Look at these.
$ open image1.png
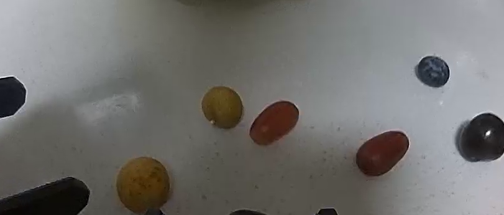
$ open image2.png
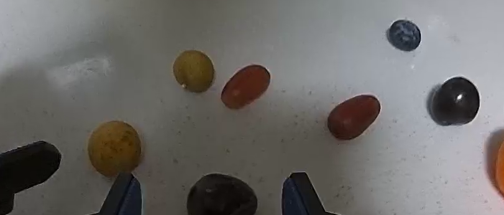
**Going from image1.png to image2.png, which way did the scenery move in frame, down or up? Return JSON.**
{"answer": "up"}

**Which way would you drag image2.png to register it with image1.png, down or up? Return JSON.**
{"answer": "down"}

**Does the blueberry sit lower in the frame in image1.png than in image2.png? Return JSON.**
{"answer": "yes"}

